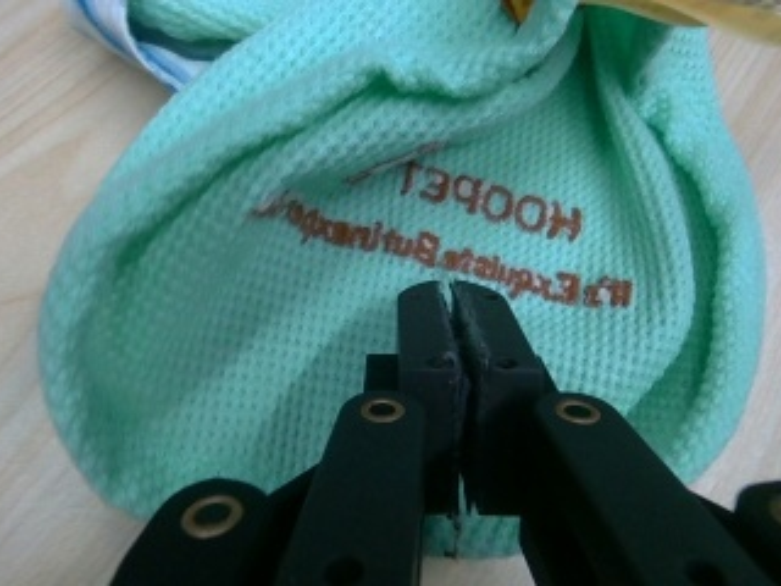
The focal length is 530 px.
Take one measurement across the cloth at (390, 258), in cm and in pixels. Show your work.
Physical size ≈ 14.1 cm
Endpoints: (57, 258), (762, 258)
Apparent size = 762 - 57 = 705 px
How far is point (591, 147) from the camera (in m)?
0.116
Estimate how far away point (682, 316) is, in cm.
11.3
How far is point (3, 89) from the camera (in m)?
0.125
